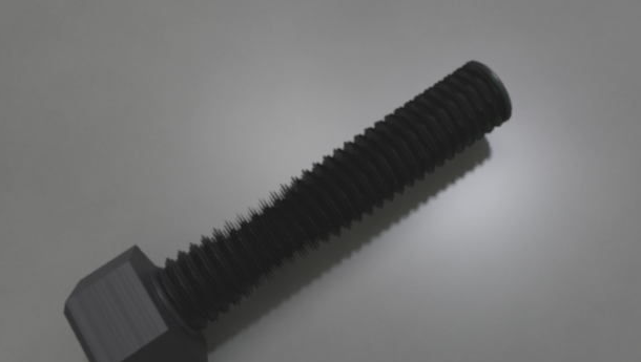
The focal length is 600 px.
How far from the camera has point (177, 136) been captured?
5.63 inches

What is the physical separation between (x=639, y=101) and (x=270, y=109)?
88 millimetres

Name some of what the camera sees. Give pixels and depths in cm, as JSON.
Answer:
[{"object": "bolt", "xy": [177, 300], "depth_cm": 11.2}]

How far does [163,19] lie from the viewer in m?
0.15

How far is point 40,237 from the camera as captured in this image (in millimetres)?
137

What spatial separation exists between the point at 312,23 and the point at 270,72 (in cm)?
1.7

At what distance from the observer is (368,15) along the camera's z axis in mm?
150

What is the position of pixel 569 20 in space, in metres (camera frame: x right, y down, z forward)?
(0.062, -0.040, 0.145)

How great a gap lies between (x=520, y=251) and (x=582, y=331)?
0.067 feet

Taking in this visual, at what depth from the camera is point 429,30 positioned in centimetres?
14.7

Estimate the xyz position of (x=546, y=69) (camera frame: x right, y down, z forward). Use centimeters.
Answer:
(5.5, -2.7, 14.1)

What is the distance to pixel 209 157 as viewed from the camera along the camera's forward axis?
14.1cm

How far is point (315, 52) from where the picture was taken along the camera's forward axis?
0.485 ft

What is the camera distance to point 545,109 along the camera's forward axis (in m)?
0.14
